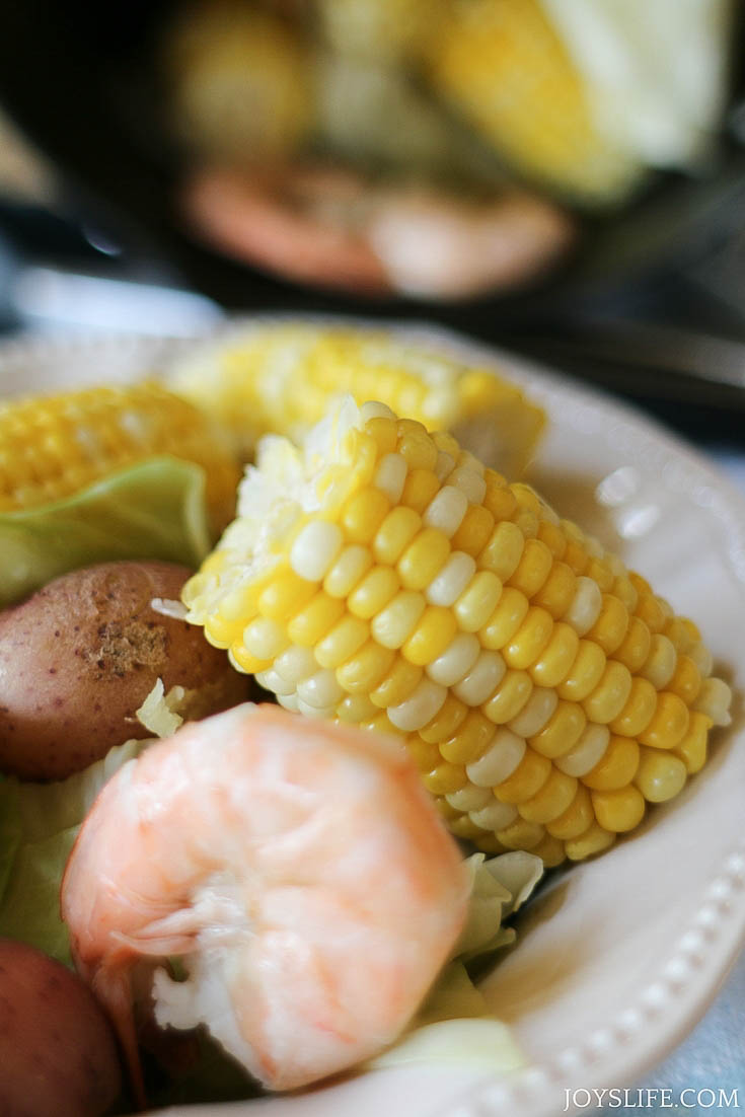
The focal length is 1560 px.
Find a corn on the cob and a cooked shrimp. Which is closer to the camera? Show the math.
Corn on the cob: pixel (461, 634), depth ≈ 21.2 cm
Cooked shrimp: pixel (266, 889), depth ≈ 18.8 cm
Depths: 18.8 < 21.2
Answer: cooked shrimp
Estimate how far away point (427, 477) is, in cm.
21.3
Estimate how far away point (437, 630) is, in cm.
20.9
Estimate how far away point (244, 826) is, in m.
0.184
